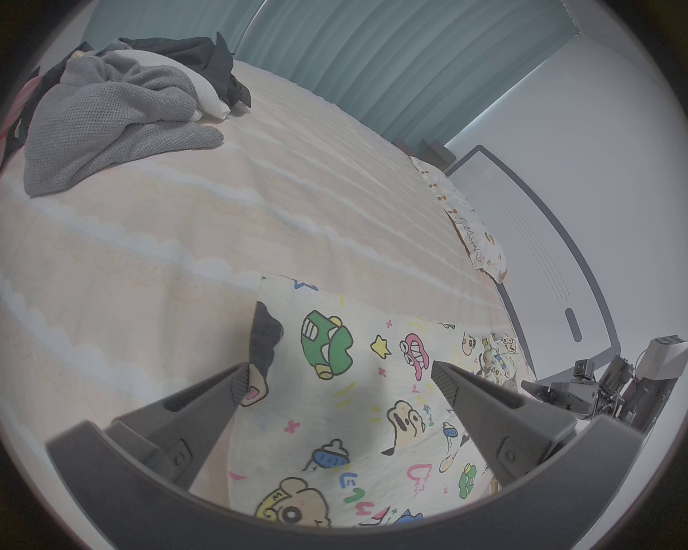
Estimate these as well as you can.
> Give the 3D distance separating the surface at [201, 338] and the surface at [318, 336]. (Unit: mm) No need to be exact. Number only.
73
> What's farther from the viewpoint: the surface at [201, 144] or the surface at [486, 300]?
surface at [486, 300]
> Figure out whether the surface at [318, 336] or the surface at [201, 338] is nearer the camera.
surface at [201, 338]
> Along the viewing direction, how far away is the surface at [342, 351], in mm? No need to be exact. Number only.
127
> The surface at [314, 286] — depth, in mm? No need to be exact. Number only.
138
